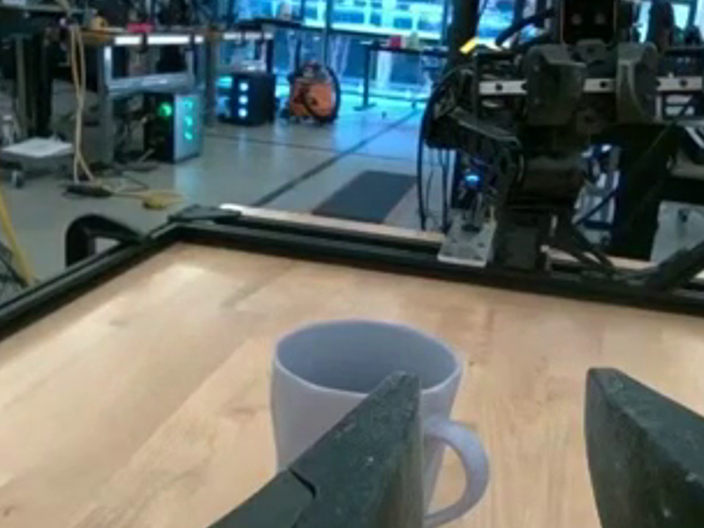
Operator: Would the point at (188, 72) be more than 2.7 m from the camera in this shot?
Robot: yes
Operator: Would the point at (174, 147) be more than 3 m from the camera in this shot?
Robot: yes
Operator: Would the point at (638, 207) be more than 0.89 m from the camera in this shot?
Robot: yes
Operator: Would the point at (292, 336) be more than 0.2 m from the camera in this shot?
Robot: yes
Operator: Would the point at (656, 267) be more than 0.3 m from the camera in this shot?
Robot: yes
